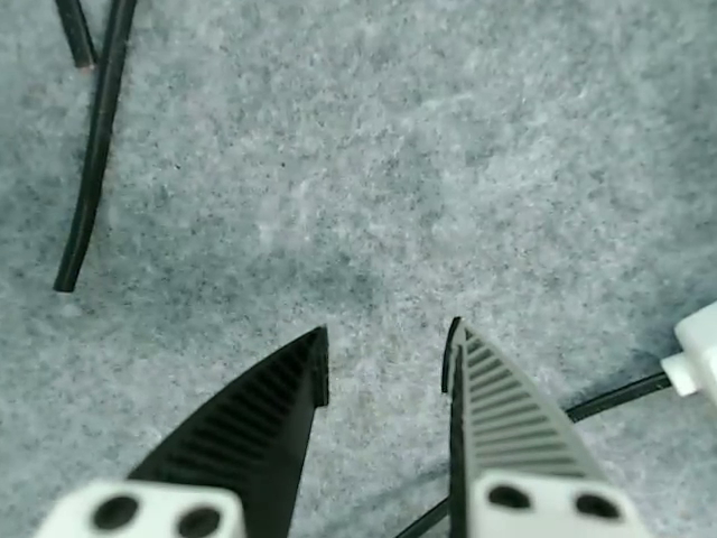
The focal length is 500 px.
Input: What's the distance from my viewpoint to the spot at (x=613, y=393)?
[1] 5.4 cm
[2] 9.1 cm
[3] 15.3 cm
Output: 3
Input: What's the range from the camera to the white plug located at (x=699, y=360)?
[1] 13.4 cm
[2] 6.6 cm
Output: 1
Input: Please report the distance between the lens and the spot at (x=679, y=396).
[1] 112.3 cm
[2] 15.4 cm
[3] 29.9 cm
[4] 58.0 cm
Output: 2
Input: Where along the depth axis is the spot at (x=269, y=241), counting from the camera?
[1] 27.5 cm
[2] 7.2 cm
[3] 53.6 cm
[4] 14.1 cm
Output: 4
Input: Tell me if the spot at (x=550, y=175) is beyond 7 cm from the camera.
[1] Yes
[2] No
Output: 1
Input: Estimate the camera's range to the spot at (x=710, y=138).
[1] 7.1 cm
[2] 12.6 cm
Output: 2
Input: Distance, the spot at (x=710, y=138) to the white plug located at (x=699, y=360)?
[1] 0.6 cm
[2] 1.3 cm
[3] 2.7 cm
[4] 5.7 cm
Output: 4
